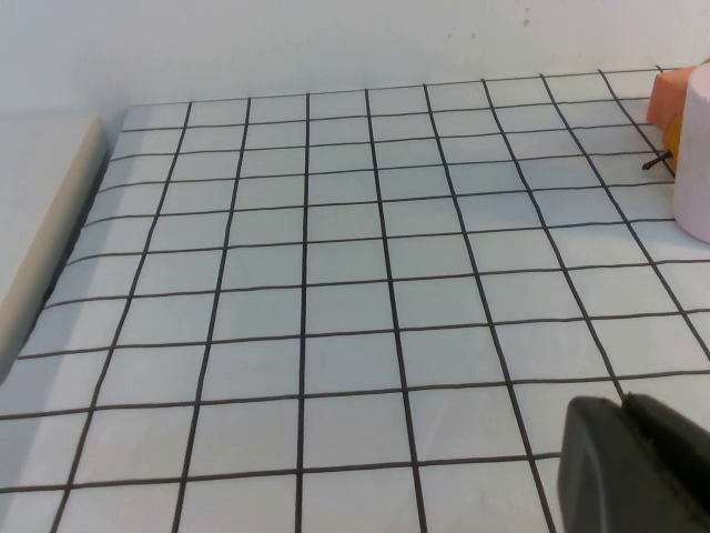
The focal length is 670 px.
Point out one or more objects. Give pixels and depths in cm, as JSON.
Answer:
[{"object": "pale table edge strip", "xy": [44, 257], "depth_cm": 42.4}]

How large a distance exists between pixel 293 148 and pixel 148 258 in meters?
0.15

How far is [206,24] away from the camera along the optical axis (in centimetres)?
54.7

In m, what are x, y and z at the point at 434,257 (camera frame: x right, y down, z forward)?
(0.046, -0.010, 0.408)

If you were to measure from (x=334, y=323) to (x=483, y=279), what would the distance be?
0.09 metres

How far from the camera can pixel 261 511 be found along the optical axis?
0.930 feet

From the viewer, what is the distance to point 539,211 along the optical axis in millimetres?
440

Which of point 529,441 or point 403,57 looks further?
point 403,57

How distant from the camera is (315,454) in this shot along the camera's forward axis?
303 millimetres

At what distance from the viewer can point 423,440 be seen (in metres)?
0.31

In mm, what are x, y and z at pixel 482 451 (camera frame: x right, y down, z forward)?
(55, 79, 300)

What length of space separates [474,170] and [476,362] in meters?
0.19

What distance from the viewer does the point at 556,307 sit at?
0.37m

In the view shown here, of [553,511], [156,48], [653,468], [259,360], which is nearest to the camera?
[653,468]

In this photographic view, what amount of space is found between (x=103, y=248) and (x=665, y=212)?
0.36 m

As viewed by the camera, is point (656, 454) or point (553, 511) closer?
point (656, 454)

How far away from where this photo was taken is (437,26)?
0.56 meters

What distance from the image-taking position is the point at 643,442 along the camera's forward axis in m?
0.09
